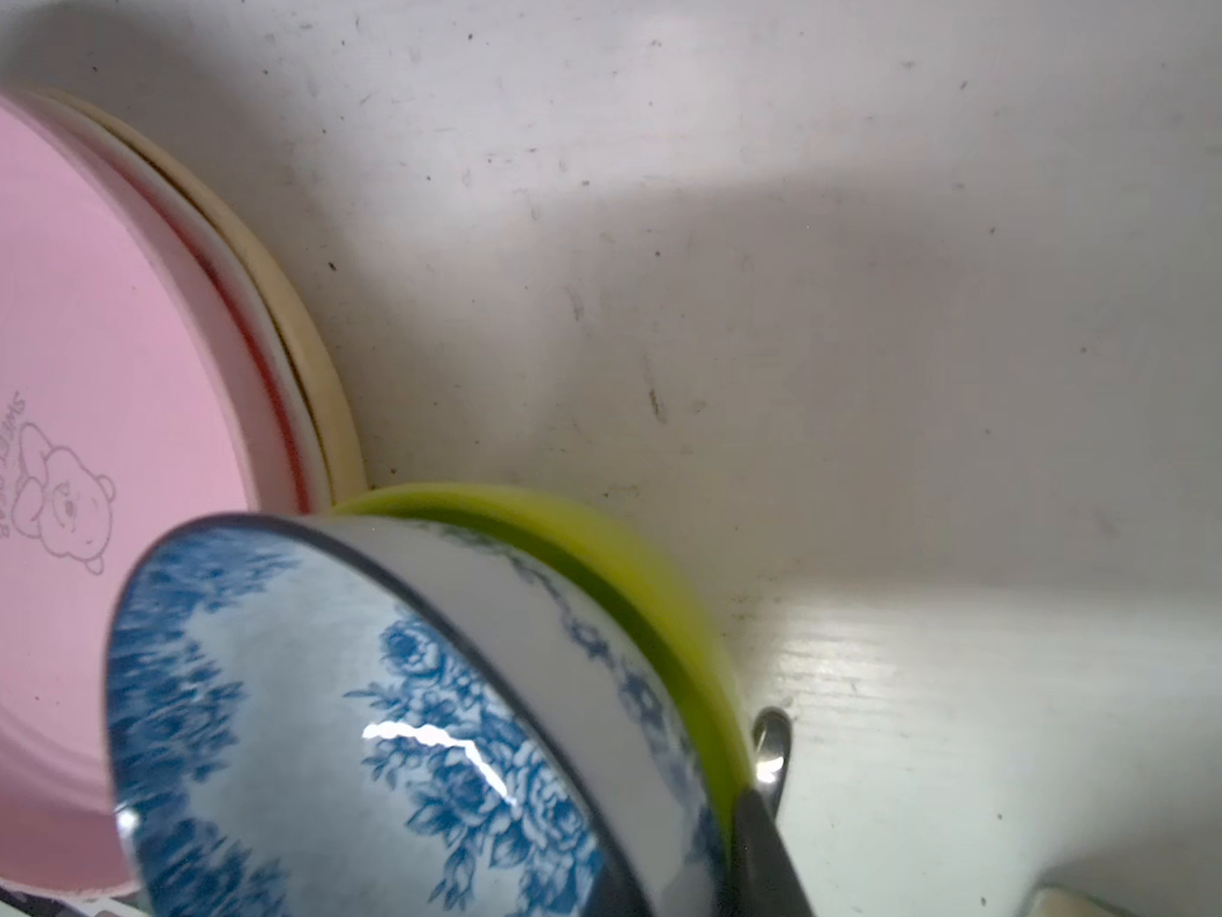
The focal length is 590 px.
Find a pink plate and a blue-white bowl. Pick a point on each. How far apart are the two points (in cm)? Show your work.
Pink plate: at (65, 411), depth ≈ 16.6 cm
Blue-white bowl: at (400, 741), depth ≈ 11.9 cm
Offset in the image plane ≈ 13.6 cm
Depth offset = 16.6 − 11.9 = 4.7 cm
Distance = √(offset in the image plane² + depth offset²) = √(13.6² + 4.7²) = 14.4 cm
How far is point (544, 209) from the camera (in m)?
0.147
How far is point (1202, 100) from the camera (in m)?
0.114
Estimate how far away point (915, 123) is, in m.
0.126
